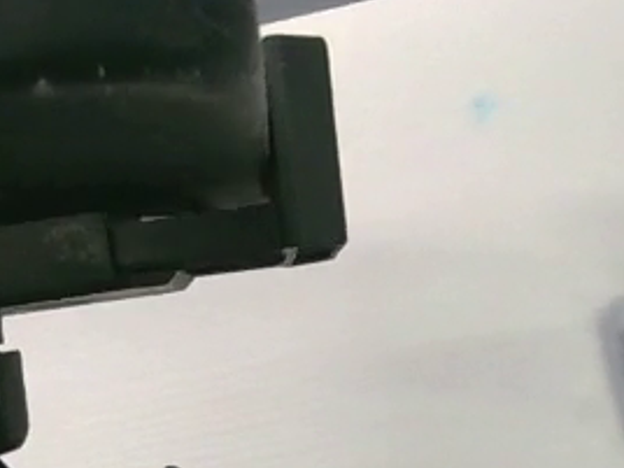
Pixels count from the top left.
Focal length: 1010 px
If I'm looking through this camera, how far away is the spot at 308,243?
The depth of the spot at 308,243 is 123 millimeters.

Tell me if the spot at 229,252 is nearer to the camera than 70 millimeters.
no

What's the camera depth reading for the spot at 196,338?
Looking through the camera, the spot at 196,338 is about 427 millimeters away.

